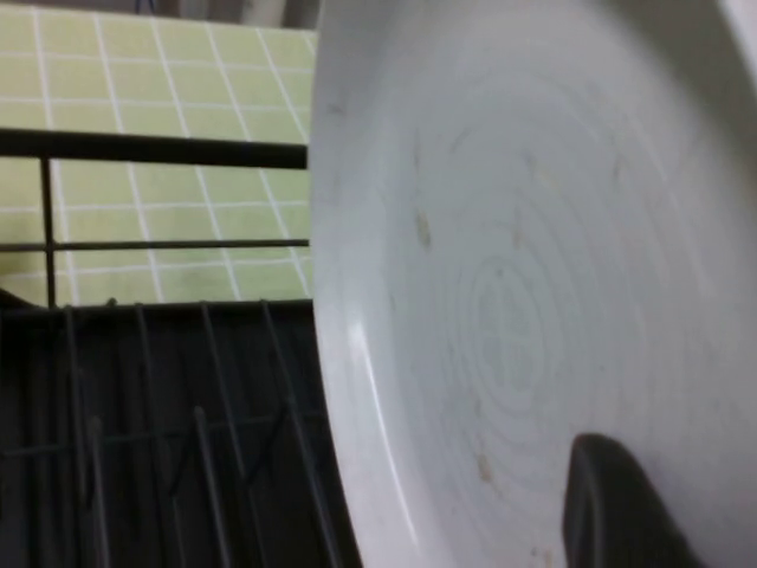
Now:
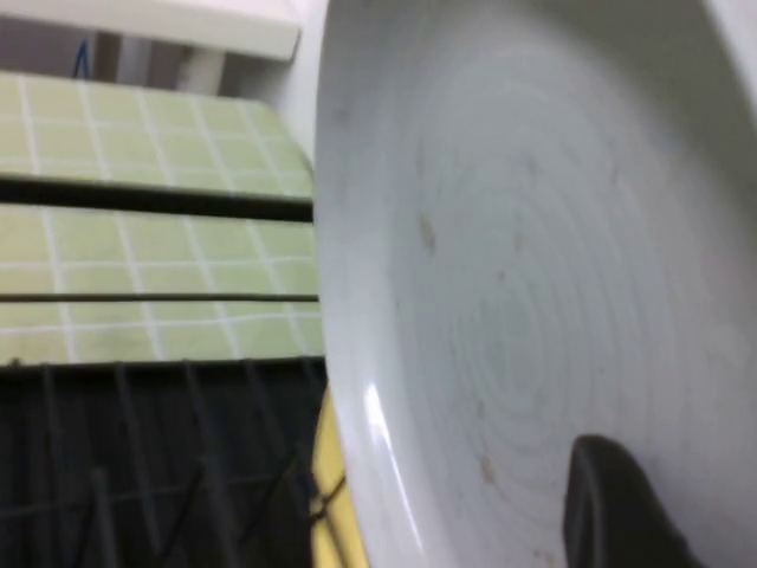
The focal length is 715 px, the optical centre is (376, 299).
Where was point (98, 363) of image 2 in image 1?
[184, 302]
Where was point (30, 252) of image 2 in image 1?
[116, 194]
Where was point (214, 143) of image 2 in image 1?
[281, 79]
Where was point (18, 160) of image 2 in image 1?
[99, 102]
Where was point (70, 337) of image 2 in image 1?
[156, 274]
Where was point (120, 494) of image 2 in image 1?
[209, 421]
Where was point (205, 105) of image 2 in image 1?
[270, 38]
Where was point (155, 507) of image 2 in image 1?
[240, 433]
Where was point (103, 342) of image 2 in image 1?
[186, 281]
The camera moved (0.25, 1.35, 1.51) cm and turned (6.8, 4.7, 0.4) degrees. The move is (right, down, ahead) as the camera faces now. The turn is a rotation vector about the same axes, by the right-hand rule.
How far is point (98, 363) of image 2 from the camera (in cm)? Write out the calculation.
In image 1: (184, 302)
Lens distortion: small
Without the rotation = (184, 302) rotated by (-6.8, -4.7, -0.4) degrees = (118, 390)
Disparity in y = 390 - 363 = 27 px
Pixels from centre = 390 - 299 = 91 px
Depth = (focal length · move down - pixels from centre · move ahead) / disparity = (715 · 1.35 - 91 · 1.51) / 27 = (965.25 - 137.41) / 27 = 827.84 / 27 = 30.7 cm
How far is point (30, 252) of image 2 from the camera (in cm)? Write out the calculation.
In image 1: (116, 194)
Lens distortion: small
Without the rotation = (116, 194) rotated by (-6.8, -4.7, -0.4) degrees = (50, 280)
Disparity in y = 280 - 252 = 28 px
Pixels from centre = 280 - 299 = -19 px
Depth = (focal length · move down - pixels from centre · move ahead) / disparity = (715 · 1.35 - (-19) · 1.51) / 28 = (965.25 - (-28.69)) / 28 = 993.94 / 28 = 35.5 cm
